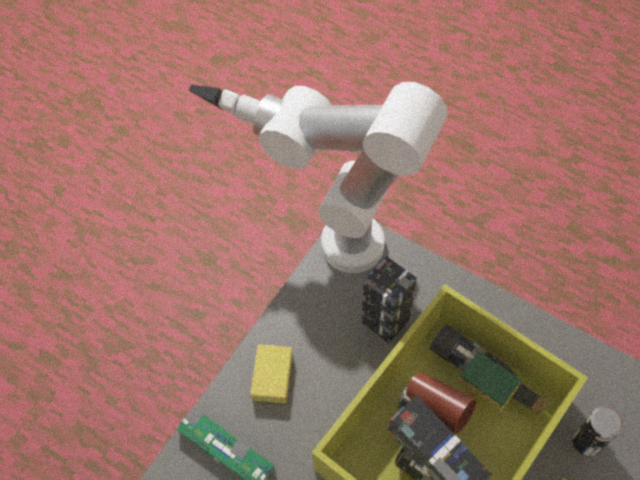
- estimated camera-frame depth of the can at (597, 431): 1.32 m.
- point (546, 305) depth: 2.25 m.
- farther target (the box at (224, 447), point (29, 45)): Point (29, 45).
